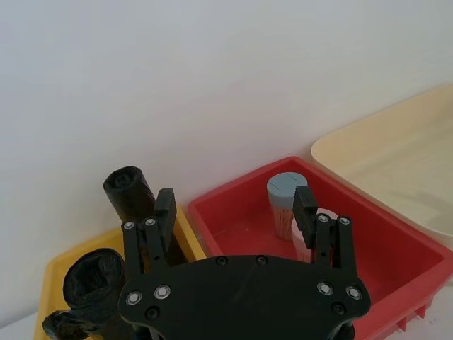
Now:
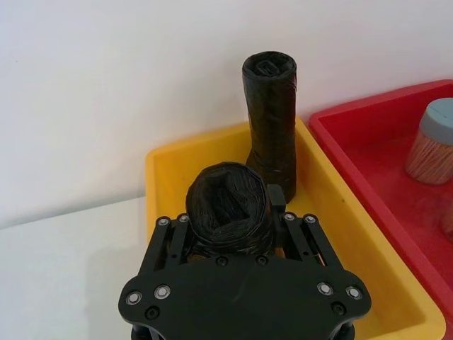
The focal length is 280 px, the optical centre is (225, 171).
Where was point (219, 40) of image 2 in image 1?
[95, 160]
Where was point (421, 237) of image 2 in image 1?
hidden
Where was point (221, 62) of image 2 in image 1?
[101, 175]
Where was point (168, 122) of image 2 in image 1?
[66, 230]
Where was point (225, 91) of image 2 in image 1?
hidden
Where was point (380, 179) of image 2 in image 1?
[257, 244]
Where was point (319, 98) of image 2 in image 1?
[195, 187]
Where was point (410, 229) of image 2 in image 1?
hidden
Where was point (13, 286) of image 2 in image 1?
out of view
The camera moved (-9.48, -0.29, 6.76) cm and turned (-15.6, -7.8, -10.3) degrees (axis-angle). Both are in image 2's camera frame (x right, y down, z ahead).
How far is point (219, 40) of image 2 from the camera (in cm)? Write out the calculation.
Match in image 1: (95, 160)
Lens distortion: small
Corrected for the turn = (95, 160) rotated by (15.6, 7.8, 10.3) degrees = (144, 63)
Parallax in x = 144 - 219 = -75 px
Pixels from centre = 144 - 225 = -81 px
Depth = (focal length * move right - pixels from centre * move ahead) / parallax = (280 * (-9.48) - (-81) * 6.76) / (-75) = (-2654.4 - (-547.56)) / (-75) = -2106.84 / (-75) = 28.1 cm
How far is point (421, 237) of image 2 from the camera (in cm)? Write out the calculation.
Match in image 1: hidden, so can't triangulate
Depth by eye ≈ 27.5 cm
